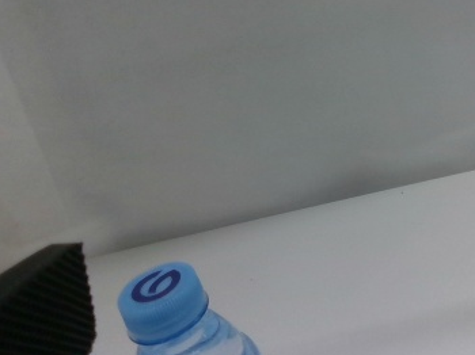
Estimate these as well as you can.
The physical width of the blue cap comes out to 2.9 centimetres.
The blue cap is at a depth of 22.5 centimetres.
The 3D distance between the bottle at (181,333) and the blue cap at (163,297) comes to 1.5 centimetres.
